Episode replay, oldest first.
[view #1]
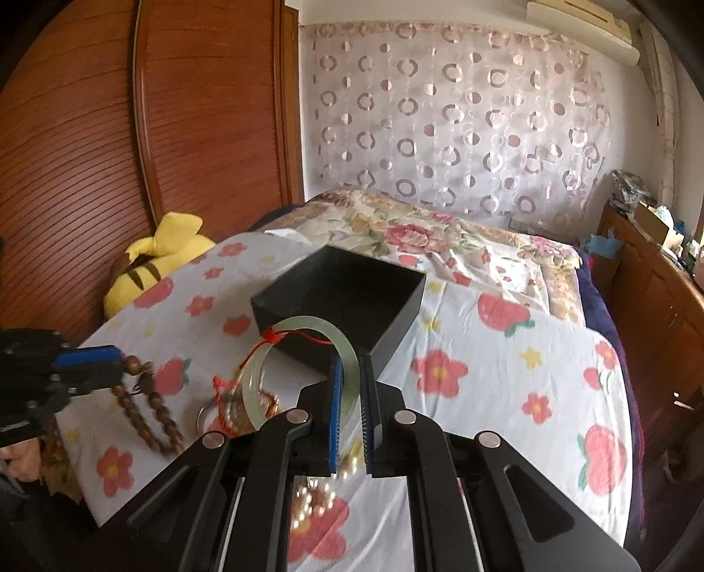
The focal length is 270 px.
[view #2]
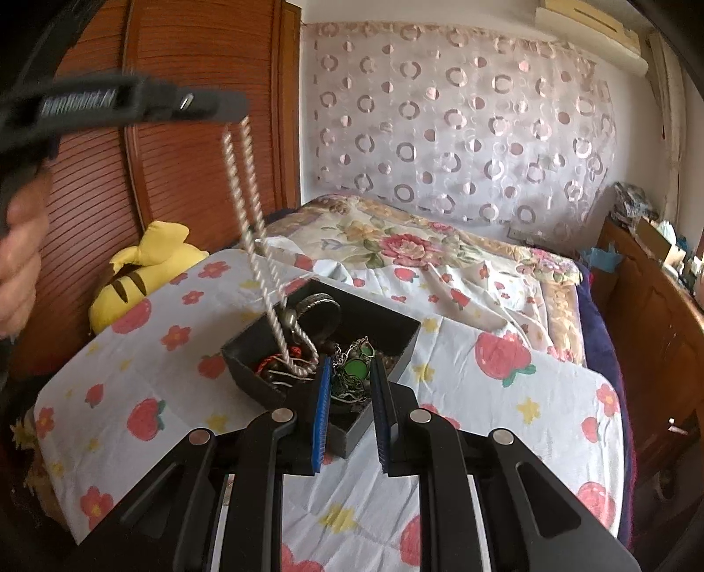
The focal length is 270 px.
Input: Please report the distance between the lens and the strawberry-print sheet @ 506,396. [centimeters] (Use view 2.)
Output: 23.4
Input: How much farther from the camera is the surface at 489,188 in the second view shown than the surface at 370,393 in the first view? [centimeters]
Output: 152.8
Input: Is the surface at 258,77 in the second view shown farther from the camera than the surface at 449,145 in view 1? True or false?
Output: False
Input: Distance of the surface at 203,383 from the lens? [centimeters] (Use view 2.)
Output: 24.0
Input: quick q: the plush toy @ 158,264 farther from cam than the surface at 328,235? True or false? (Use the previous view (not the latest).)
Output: False
